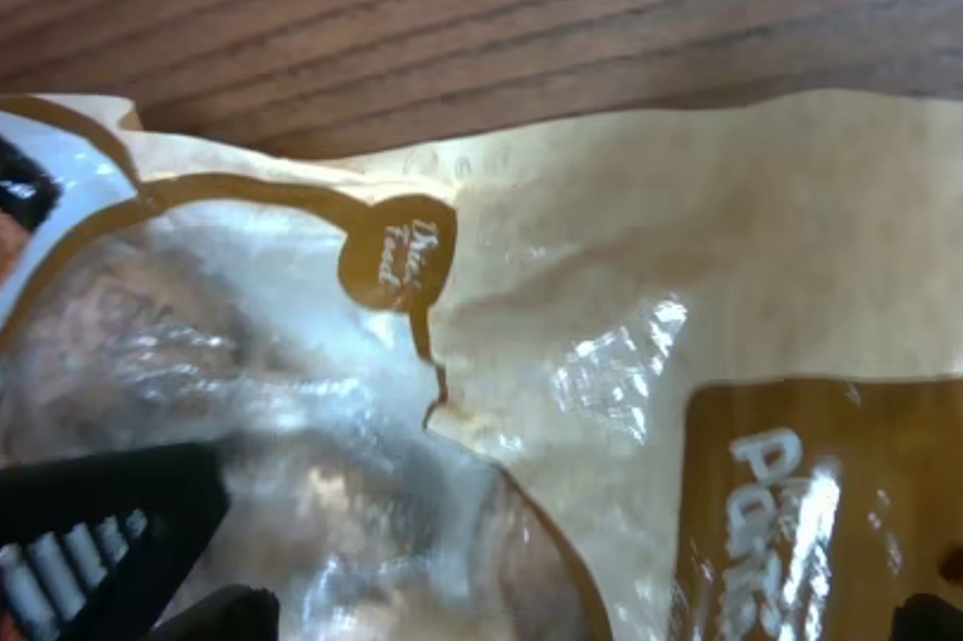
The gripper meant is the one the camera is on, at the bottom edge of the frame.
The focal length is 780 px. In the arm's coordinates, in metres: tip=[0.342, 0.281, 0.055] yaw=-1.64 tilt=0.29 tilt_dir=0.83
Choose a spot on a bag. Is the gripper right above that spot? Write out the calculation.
Bag: at (601, 365)
Spot straight below the gripper: (653, 466)
Offset right in the picture ≈ -0.009 m
Offset up in the picture ≈ 0.018 m
Picture right, in the arm's axes = (cos(yaw), sin(yaw)) = (cos(-1.64), sin(-1.64)) = (-0.069, -0.998)
Picture up, in the arm's axes = (-sin(yaw), cos(yaw)) = (0.998, -0.069)
Move = offset right × picture right + offset up × picture up = -0.009 × (-0.069, -0.998) + 0.018 × (0.998, -0.069) = (0.019, 0.008) m
New position = tip + move = (0.342, 0.281) + (0.019, 0.008) = (0.361, 0.289) m
Length of the move = √(0.019² + 0.008²) = 0.021 m
Lined up (within 0.02 m)? 0.021 ≥ 0.02, so no
